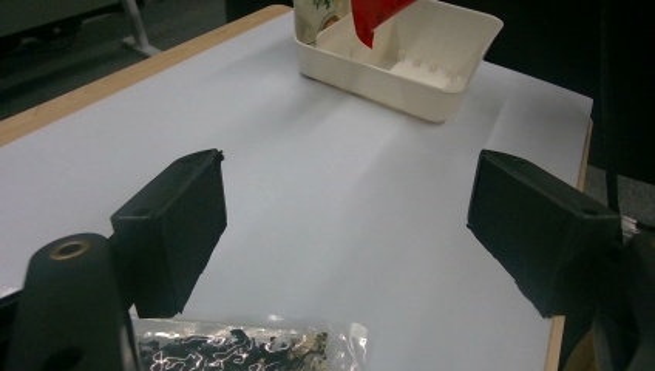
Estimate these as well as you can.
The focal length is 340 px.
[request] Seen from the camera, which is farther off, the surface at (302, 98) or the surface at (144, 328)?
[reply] My answer is the surface at (302, 98).
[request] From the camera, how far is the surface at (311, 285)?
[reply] I'd say 0.260 metres.
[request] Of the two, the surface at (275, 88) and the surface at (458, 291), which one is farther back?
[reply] The surface at (275, 88), I'd say.
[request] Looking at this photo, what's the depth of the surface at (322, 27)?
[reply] Estimated at 0.445 metres.
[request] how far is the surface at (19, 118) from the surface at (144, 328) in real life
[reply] About 0.333 metres apart.
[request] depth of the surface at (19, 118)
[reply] 0.384 metres from the camera.
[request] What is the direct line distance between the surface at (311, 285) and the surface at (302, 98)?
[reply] Just about 0.254 metres.
